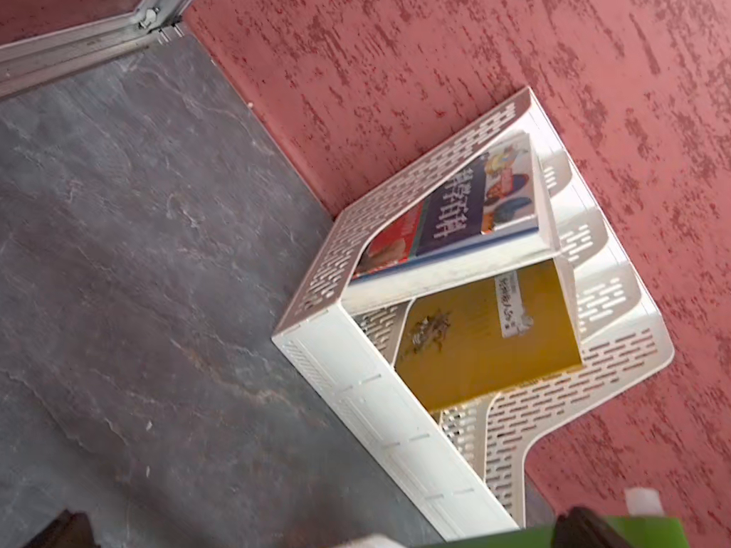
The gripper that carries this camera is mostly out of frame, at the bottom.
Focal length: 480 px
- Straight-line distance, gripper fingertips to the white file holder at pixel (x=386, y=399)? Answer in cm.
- 37.8cm.
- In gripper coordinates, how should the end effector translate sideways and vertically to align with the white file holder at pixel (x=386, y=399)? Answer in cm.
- Right 6.0cm, down 23.1cm.
